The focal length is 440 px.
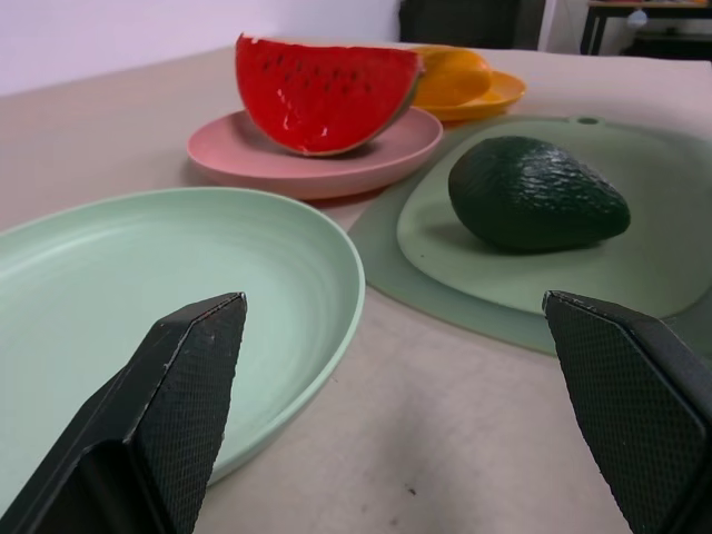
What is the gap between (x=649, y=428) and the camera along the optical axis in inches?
2.58

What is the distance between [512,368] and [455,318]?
34 millimetres

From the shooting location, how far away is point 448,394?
163 millimetres

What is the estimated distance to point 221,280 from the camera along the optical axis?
0.731ft

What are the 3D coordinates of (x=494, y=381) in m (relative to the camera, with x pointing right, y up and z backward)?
(0.052, -0.043, -0.166)

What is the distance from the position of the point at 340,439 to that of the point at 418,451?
0.026 meters

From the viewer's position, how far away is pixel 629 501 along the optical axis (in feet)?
0.230

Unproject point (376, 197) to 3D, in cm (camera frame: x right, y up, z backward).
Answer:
(1.3, 4.8, -29.4)

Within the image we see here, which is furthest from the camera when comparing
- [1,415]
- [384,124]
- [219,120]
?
[219,120]

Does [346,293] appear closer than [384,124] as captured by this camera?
Yes

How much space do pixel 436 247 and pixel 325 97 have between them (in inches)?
6.91

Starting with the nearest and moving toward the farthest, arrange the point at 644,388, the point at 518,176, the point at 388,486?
1. the point at 644,388
2. the point at 388,486
3. the point at 518,176

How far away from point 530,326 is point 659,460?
127 millimetres

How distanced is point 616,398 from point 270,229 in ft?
0.659

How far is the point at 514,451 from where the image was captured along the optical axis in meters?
0.142

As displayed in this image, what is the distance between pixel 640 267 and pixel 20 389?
27.8cm

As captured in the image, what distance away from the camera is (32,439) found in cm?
15.2

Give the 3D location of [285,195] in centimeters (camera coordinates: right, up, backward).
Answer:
(-4.5, 4.7, -27.9)

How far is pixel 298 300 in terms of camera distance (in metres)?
0.204

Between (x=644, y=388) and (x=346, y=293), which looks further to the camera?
(x=346, y=293)

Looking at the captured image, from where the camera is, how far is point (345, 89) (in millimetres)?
334

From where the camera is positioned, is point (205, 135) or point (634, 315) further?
point (205, 135)

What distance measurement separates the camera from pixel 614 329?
0.074 m
